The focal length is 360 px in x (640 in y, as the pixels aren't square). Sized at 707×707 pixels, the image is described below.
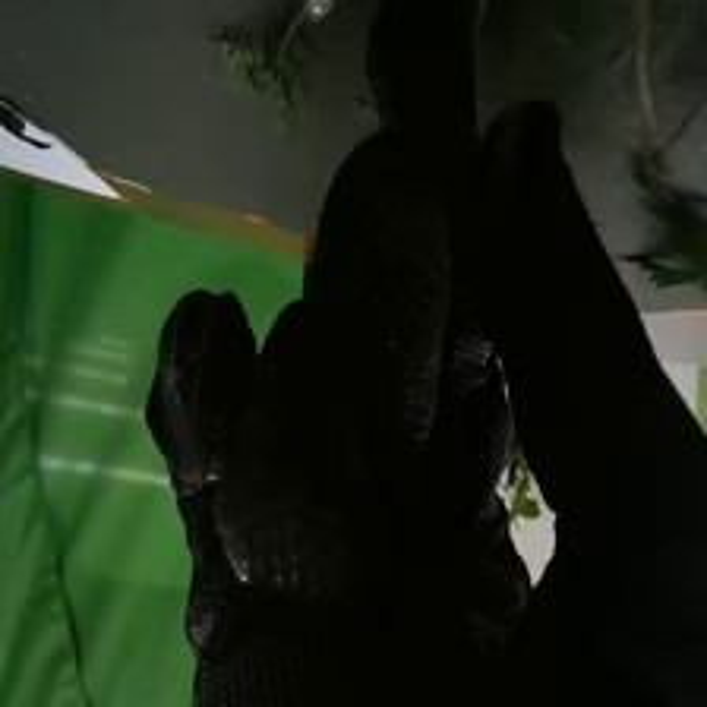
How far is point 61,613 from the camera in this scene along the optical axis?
1.150m

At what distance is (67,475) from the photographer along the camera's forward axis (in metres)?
1.122

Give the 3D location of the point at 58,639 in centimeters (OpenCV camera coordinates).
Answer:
(-97.4, 53.0, 115.4)

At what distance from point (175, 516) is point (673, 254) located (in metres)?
1.329

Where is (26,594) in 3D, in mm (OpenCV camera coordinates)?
(-1050, 437, 1127)

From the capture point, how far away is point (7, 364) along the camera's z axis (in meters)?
1.088

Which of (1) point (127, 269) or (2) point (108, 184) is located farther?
(1) point (127, 269)

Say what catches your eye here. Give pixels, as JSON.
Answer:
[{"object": "leafy sprig", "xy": [680, 238]}]

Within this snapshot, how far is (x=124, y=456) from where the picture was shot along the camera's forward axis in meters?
1.151

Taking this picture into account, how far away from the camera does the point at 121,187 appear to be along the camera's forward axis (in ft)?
0.934

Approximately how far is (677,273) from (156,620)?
1.445 meters

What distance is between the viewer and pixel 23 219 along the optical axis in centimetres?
109.0

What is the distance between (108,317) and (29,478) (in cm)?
37.0

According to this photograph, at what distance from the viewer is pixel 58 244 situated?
1114 mm

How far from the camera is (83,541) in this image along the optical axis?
1146mm

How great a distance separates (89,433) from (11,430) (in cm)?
22.0

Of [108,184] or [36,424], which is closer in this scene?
[108,184]
